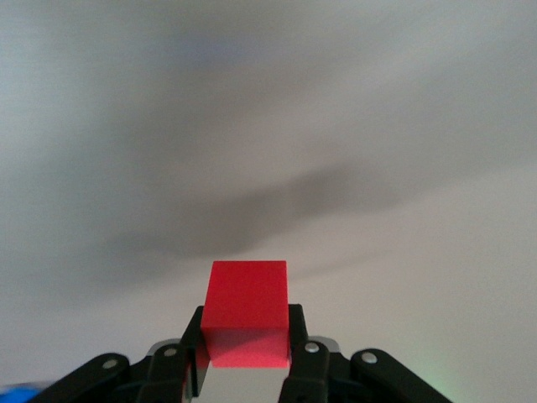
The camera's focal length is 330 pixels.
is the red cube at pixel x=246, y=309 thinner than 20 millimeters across No
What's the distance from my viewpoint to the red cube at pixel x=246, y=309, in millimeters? That's 137 millimeters.
